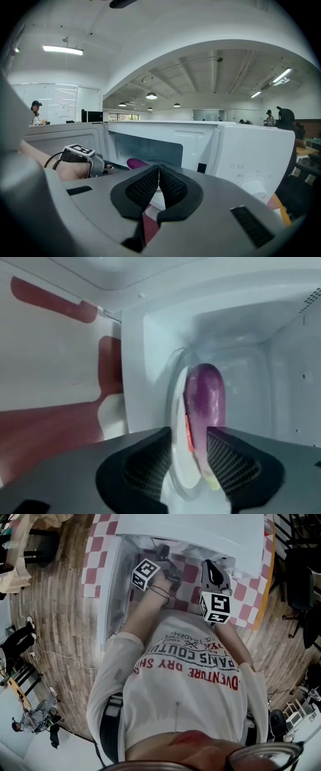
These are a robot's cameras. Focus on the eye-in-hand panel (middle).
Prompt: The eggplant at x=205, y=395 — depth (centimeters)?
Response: Somewhere near 13.0 cm.

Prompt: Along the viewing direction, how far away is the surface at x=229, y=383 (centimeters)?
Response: 30.2 cm, roughly.

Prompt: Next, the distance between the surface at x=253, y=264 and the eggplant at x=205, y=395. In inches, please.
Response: Close to 4.9 in.

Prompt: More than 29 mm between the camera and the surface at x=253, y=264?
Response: yes

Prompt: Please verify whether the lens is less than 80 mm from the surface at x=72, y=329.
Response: no

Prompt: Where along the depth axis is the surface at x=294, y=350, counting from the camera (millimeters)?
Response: The camera is 124 mm from the surface at x=294, y=350.

